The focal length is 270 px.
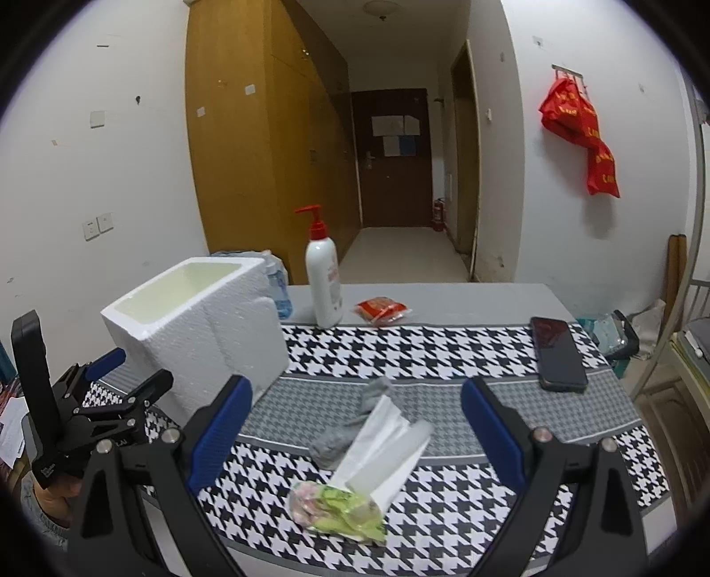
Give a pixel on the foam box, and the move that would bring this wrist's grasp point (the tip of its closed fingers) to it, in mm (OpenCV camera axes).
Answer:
[195, 329], offset (-151, -11, 94)

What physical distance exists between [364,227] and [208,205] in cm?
276.1

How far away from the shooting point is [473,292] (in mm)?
513

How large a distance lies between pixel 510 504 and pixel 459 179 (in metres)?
2.812

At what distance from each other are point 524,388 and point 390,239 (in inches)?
125.57

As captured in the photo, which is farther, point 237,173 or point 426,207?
point 426,207

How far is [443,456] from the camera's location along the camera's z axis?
0.233m

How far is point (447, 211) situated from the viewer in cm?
322.7

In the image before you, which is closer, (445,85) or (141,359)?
(141,359)

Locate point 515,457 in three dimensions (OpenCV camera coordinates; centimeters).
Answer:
(4.7, 4.6, 6.0)

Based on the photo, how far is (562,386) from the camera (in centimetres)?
26.4

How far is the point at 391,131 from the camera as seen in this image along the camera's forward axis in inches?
125.20

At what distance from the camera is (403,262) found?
2.671 meters

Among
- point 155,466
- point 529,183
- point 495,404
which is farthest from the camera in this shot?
point 529,183

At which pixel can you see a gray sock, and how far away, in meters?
[355, 422], 0.258 meters

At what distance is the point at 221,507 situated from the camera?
7.44 inches

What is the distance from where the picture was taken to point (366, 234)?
3.648 metres

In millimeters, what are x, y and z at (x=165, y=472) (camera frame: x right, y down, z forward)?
(-52, 47, 50)

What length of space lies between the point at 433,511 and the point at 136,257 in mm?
1499
